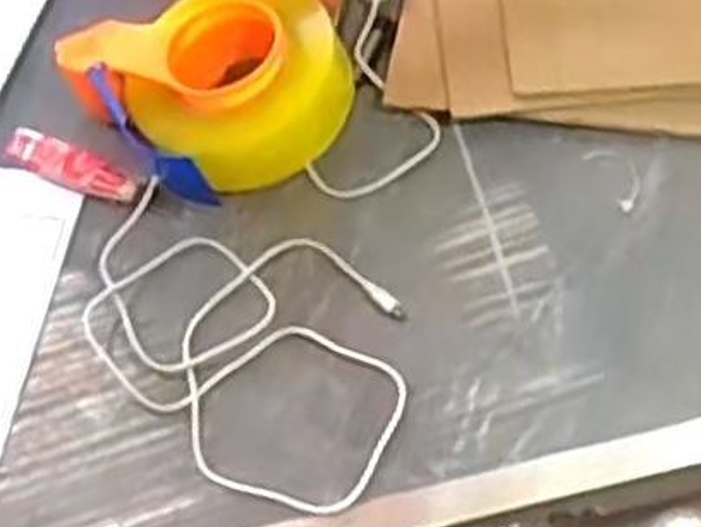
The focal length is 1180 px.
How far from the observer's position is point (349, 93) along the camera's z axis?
77.0cm

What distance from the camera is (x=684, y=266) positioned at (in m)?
0.72

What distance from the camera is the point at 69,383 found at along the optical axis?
28.72 inches

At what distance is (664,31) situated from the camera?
30.26 inches

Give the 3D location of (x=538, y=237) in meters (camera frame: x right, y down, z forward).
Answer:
(0.117, -0.016, 0.732)

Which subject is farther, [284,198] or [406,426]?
[284,198]

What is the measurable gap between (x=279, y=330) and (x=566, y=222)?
7.51 inches

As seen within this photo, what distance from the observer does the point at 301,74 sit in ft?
2.45

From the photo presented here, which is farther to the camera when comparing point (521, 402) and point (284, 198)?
point (284, 198)

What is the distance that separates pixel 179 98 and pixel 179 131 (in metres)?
0.02

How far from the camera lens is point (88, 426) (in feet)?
2.38

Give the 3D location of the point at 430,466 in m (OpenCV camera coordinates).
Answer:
(0.046, 0.117, 0.684)

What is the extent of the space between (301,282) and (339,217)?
5.3 cm

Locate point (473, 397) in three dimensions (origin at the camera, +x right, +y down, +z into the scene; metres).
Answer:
(0.073, 0.079, 0.698)

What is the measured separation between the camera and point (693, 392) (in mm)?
681

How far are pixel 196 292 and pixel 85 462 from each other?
0.12 metres

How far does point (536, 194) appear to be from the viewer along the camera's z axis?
2.441 ft

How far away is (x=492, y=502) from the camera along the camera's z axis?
2.248ft

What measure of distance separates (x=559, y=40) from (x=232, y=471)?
35.0 cm

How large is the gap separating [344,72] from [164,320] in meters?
0.19
